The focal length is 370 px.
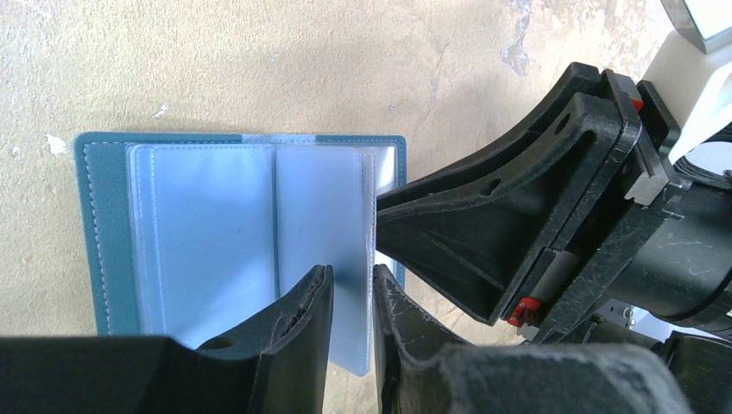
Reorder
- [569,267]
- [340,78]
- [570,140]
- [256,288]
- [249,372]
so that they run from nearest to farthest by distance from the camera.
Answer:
1. [249,372]
2. [570,140]
3. [569,267]
4. [256,288]
5. [340,78]

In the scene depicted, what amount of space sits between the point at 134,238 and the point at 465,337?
9.71 inches

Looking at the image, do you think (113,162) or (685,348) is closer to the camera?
(113,162)

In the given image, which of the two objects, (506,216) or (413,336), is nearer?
(413,336)

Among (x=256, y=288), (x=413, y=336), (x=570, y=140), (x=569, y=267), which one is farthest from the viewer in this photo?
(x=256, y=288)

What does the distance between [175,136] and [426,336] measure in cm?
12.9

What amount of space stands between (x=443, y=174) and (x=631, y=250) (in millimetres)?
80

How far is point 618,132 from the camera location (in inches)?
4.25

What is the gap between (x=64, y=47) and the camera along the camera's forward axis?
0.426ft

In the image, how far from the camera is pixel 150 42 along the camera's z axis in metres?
0.144

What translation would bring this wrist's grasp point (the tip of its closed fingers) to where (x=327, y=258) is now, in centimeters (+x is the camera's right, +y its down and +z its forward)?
(-1.0, -0.6, 0.4)

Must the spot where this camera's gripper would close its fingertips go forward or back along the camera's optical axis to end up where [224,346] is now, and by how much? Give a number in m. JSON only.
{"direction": "back", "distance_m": 0.079}

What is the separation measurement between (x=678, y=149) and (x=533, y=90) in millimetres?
196

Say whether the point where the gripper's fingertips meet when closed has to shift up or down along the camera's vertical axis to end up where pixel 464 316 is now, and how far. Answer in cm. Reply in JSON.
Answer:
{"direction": "down", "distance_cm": 5.8}

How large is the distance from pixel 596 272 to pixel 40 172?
0.200m

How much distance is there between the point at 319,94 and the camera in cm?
18.8

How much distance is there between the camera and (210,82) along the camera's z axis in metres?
0.158

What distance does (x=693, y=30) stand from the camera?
10.9 cm

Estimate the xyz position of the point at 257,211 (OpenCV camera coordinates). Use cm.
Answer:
(-5.0, 0.0, 16.3)

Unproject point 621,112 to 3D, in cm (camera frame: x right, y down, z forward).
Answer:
(7.7, -3.0, 11.3)

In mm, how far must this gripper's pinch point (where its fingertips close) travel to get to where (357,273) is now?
4

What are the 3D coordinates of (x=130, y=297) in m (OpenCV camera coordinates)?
(-0.086, 0.031, 0.130)

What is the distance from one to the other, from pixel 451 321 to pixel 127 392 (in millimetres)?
271

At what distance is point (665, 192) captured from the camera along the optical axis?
0.101 m

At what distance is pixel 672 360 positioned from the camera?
0.314m

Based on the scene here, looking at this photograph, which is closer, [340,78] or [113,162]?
[113,162]

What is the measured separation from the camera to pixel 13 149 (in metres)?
0.127
